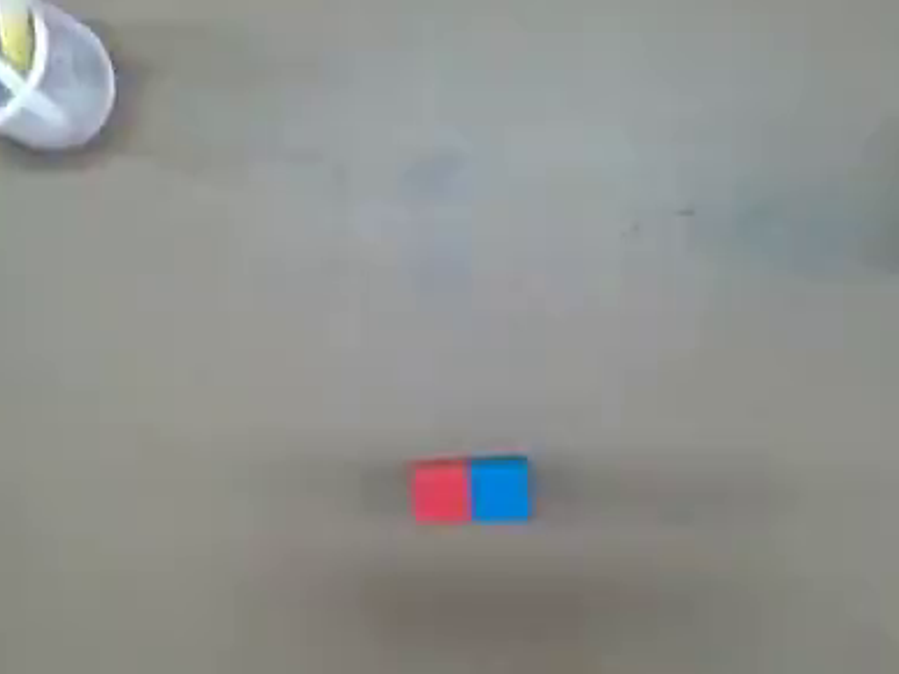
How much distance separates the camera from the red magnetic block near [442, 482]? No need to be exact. roughly 55cm
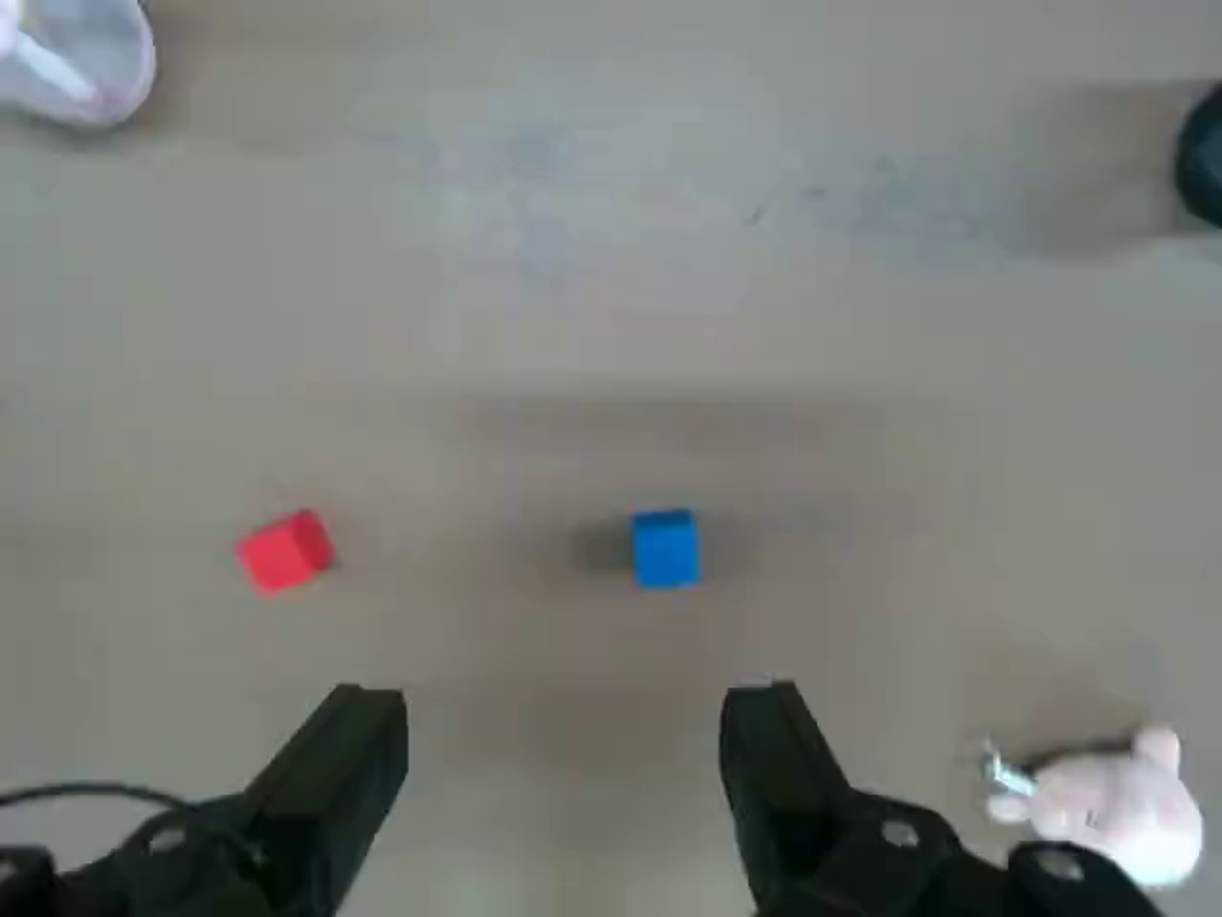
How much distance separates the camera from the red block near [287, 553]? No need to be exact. roughly 42cm
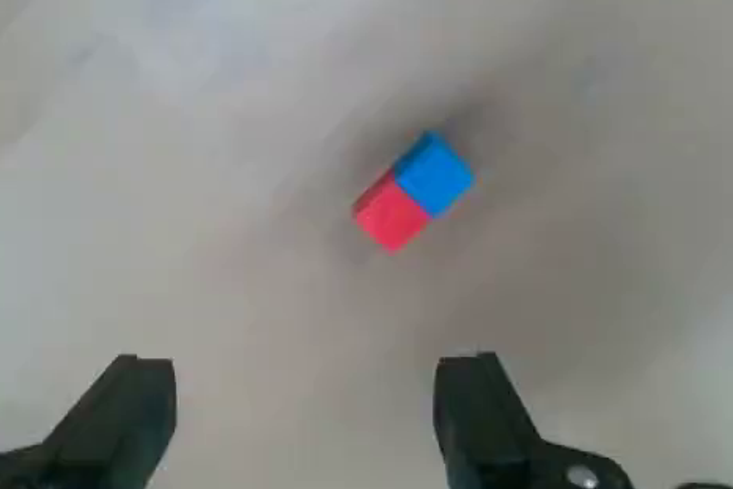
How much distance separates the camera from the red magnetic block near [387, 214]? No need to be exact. roughly 37cm
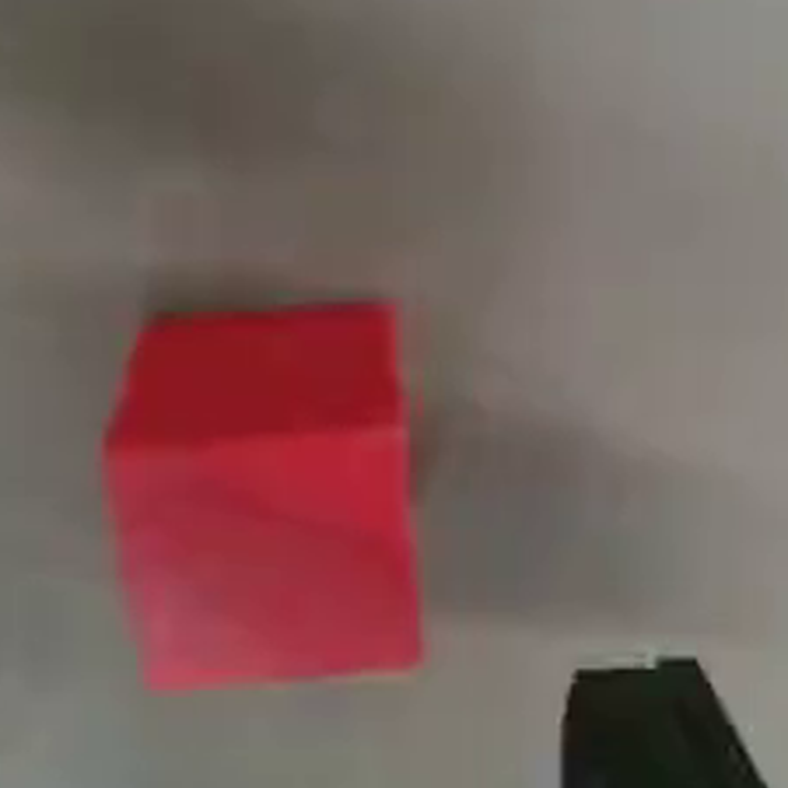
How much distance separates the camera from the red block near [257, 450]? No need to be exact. roughly 15cm
